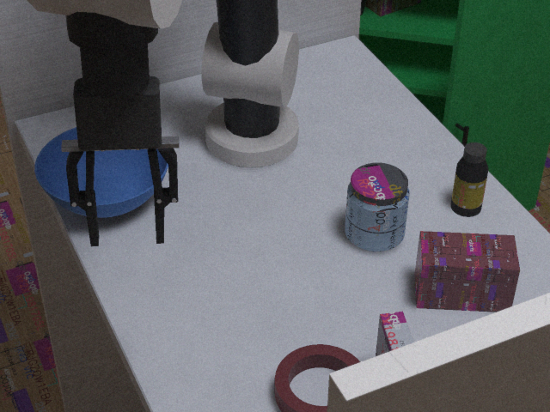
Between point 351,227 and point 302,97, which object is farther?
point 302,97

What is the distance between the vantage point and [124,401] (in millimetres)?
2146

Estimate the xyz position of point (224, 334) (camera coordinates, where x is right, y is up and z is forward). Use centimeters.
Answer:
(-6.2, -15.8, 128.3)

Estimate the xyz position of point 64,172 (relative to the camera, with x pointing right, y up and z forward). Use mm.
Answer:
(-300, 47, 1485)

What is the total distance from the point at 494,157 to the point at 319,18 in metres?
0.85

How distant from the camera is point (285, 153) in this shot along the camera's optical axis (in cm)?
153.4

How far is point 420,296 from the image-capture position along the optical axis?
130.3cm

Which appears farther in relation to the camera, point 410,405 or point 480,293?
point 480,293

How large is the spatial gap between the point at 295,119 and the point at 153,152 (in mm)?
572

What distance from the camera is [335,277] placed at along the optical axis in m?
1.36

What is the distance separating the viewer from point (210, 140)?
1.53 metres

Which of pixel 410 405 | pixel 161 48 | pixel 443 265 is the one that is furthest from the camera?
pixel 161 48

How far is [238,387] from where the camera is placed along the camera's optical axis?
122.1cm

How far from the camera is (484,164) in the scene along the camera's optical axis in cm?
140.3

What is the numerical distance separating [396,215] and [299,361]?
0.823 ft

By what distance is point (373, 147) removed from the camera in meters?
1.57

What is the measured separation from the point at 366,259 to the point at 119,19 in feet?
1.95
